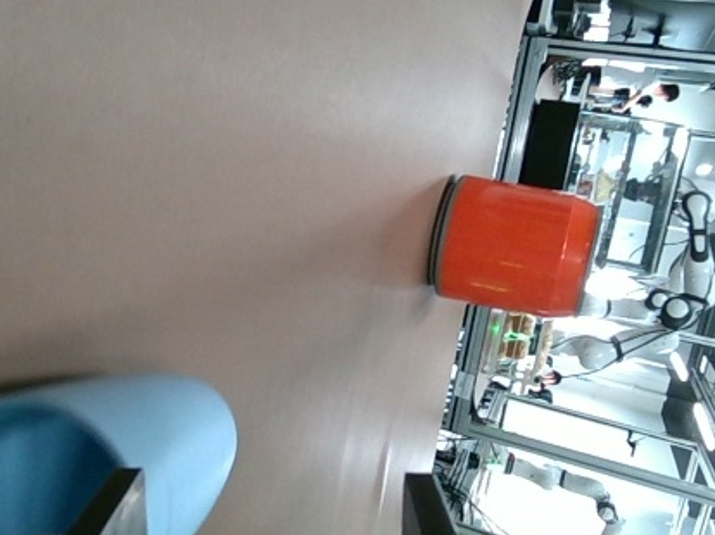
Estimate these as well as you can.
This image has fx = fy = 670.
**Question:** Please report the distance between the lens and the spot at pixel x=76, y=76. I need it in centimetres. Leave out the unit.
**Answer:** 23.3

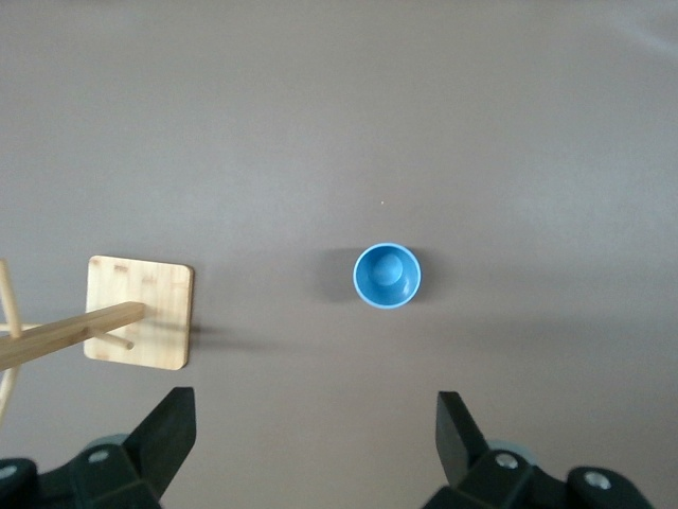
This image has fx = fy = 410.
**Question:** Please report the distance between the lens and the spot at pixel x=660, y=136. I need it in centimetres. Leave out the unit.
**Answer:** 55.6

